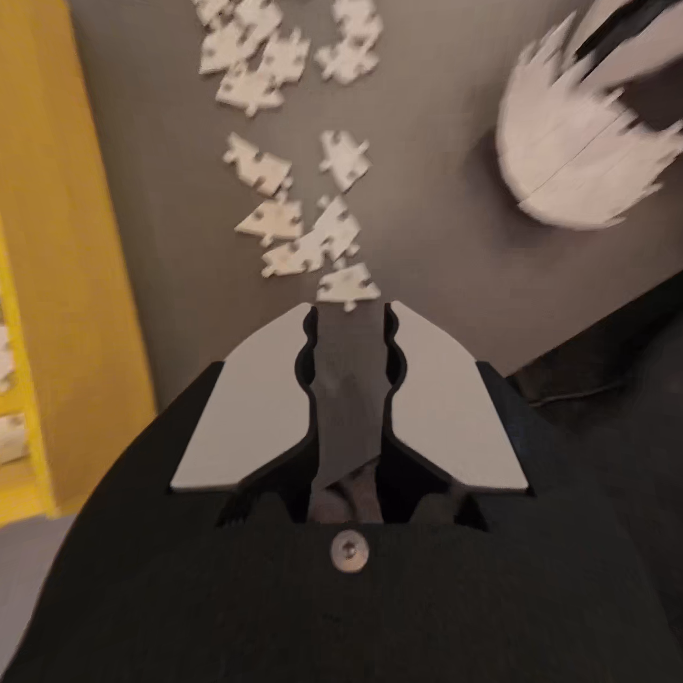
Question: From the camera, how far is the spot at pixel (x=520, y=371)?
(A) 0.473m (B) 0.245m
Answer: (B)

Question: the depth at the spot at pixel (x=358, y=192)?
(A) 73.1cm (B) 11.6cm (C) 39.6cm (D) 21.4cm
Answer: (D)

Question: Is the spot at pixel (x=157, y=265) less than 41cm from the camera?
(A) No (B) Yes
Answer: (B)

